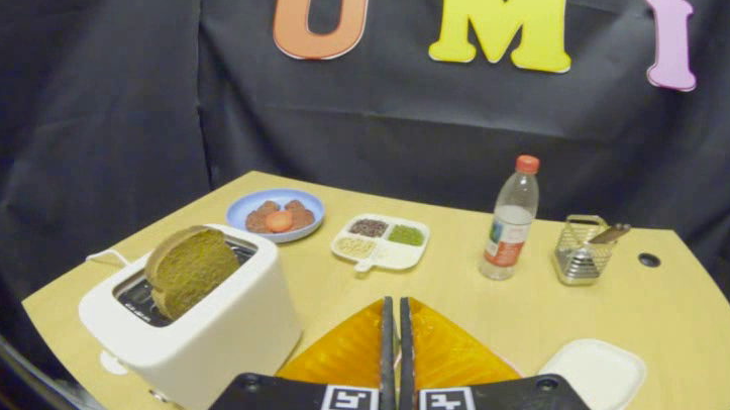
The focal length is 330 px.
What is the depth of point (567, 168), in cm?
78.2
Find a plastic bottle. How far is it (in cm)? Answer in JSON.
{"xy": [511, 220], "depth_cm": 45.7}
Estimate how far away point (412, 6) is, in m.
0.742
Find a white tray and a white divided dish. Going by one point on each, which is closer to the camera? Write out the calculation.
White tray: at (596, 374), depth ≈ 26.0 cm
White divided dish: at (382, 241), depth ≈ 56.7 cm
Compare the depths: 26.0 < 56.7
Closer to the camera: white tray
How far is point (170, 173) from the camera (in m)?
0.797
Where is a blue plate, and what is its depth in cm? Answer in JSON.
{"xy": [276, 214], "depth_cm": 59.7}
